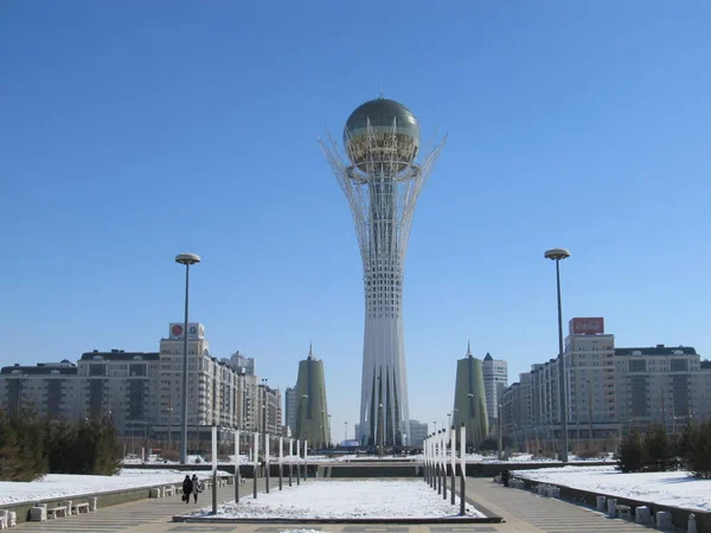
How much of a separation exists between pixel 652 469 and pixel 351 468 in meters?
16.8

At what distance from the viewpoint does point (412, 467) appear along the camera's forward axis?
5181 cm

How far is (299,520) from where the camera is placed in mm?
21047

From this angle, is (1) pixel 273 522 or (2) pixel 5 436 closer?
(1) pixel 273 522

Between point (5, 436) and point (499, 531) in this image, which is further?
point (5, 436)

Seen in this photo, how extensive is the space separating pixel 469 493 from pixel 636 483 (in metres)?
6.10

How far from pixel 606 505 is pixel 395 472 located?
27.2 m

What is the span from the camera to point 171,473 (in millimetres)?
43188

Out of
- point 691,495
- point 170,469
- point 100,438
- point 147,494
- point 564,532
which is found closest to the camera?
point 564,532

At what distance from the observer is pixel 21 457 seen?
106 feet

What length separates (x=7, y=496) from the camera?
2362 cm

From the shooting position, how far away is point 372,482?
137 ft

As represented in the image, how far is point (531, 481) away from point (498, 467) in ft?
50.9

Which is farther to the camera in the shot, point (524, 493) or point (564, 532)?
point (524, 493)

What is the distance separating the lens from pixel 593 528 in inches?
789

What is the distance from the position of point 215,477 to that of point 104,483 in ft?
35.8

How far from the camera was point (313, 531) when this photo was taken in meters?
17.6

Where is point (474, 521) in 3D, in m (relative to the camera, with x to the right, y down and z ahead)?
(2.59, 5.56, 21.17)

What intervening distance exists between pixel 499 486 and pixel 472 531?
20.7 meters

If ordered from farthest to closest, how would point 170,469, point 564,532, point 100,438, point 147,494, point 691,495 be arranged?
point 170,469, point 100,438, point 147,494, point 691,495, point 564,532

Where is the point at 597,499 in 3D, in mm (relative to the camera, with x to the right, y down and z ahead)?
(6270, 6025, 25156)

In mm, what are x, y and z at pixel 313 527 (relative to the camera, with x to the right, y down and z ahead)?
(-867, 5387, 20047)

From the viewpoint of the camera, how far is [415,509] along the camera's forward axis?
23688mm
